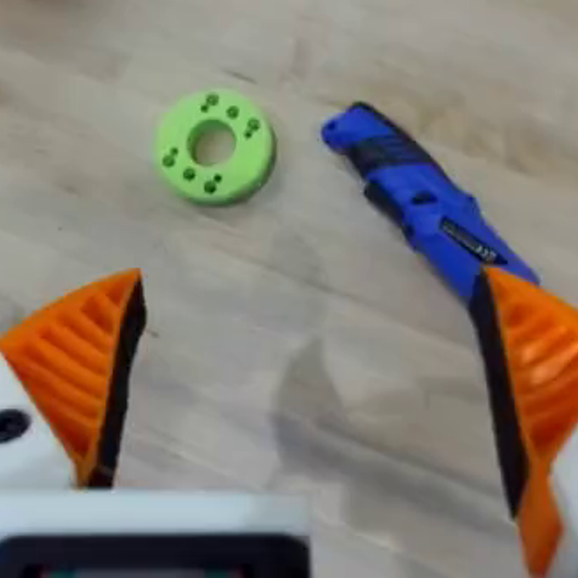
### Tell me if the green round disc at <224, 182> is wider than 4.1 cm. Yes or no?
yes

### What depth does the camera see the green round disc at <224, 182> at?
47.2 cm

